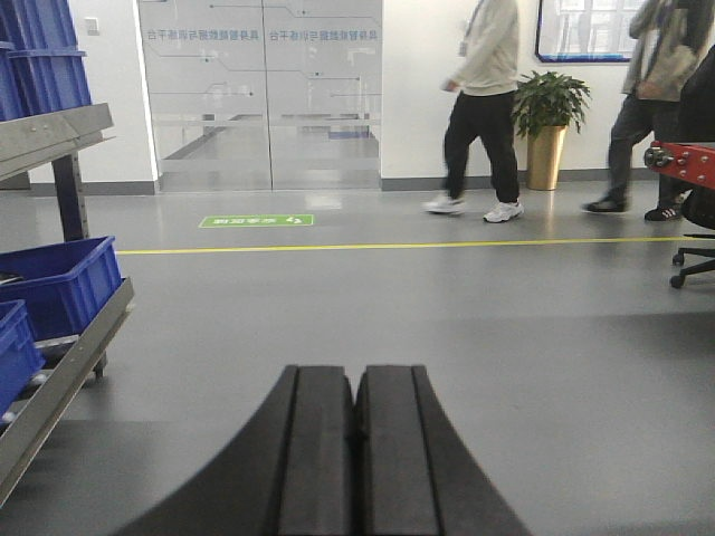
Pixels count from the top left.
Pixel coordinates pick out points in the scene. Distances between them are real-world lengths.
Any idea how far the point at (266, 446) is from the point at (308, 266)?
The actual distance between the point at (266, 446) and the point at (308, 266) is close to 2.76 metres.
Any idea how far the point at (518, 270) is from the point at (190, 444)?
The actual distance between the point at (518, 270) and the point at (190, 444) is close to 1.84 metres.
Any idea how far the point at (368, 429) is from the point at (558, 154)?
The actual distance between the point at (368, 429) and the point at (558, 154) is close to 4.70 metres.
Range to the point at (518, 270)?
The point at (518, 270) lies at roughly 2.77 metres from the camera.
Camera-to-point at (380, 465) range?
The scene depth at the point at (380, 465) is 0.09 metres.
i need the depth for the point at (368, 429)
The point at (368, 429) lies at roughly 0.10 metres from the camera.
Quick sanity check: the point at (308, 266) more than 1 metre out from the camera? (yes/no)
Yes.
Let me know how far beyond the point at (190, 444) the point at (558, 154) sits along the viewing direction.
The point at (558, 154) is more remote from the camera than the point at (190, 444) by 2.90 metres.
